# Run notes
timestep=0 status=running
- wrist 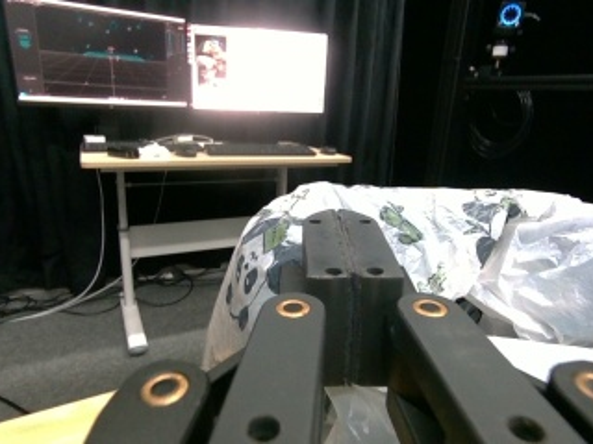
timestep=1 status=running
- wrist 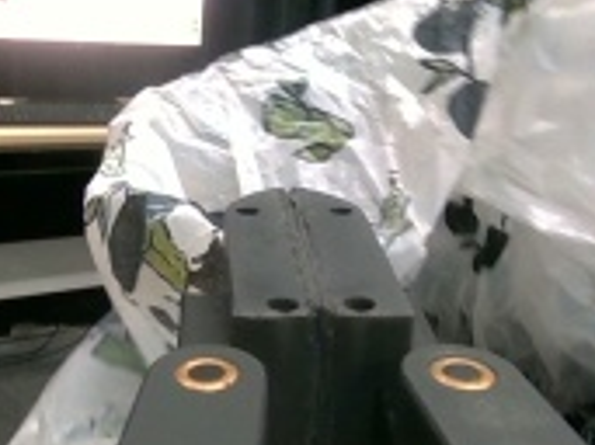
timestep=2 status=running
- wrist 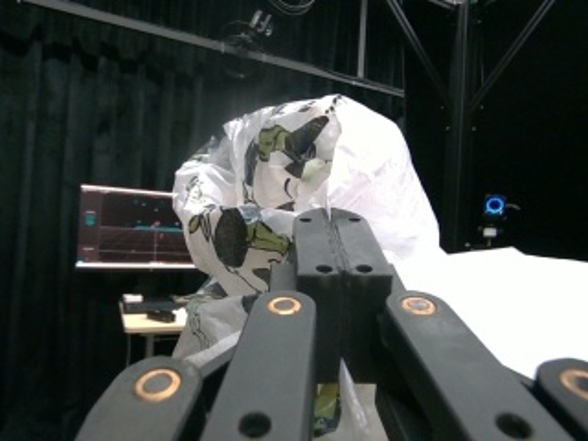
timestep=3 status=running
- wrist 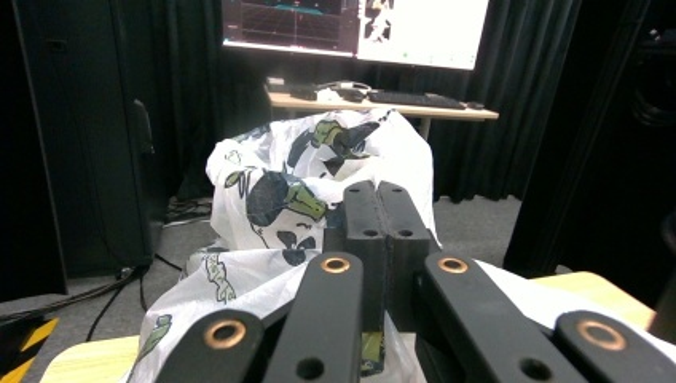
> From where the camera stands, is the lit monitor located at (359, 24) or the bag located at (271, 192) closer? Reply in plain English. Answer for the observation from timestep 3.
Comparing the lit monitor located at (359, 24) with the bag located at (271, 192), the nearer to the camera is the bag.
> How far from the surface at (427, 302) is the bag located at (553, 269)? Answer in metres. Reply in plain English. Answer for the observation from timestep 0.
The surface at (427, 302) lies at a distance from the bag located at (553, 269) of about 0.19 m.
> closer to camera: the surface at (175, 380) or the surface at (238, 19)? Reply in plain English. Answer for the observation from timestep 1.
Between the surface at (175, 380) and the surface at (238, 19), the one that comes first in depth is the surface at (175, 380).
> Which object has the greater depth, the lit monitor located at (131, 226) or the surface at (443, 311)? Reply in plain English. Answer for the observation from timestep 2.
Between the lit monitor located at (131, 226) and the surface at (443, 311), the greater distance from the camera belongs to the lit monitor located at (131, 226).
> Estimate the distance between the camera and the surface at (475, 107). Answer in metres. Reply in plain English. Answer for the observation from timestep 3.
Seen from the camera, the surface at (475, 107) lies at a depth of 1.55 m.
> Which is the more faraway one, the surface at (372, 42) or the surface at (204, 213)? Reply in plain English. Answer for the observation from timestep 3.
Of the surface at (372, 42) and the surface at (204, 213), the one sitting further away is the surface at (204, 213).
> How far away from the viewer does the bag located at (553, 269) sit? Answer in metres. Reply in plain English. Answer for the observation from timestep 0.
The distance from the camera to the bag located at (553, 269) comes out to 0.22 m.
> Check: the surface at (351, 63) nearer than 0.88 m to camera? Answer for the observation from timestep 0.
No.
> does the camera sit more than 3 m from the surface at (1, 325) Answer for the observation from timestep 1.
No.
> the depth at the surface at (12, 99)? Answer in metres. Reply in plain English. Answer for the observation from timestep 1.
The distance from the camera to the surface at (12, 99) is 1.87 m.
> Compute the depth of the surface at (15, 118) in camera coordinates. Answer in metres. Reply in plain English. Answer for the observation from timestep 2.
Relative to the camera, the surface at (15, 118) sits at a depth of 1.72 m.
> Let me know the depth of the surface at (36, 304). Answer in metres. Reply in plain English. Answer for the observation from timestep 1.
The surface at (36, 304) appears at a camera distance of 2.10 m.
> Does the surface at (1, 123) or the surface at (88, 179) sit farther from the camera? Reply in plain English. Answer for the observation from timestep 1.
Between the surface at (88, 179) and the surface at (1, 123), the one that lies farther from the camera is the surface at (88, 179).
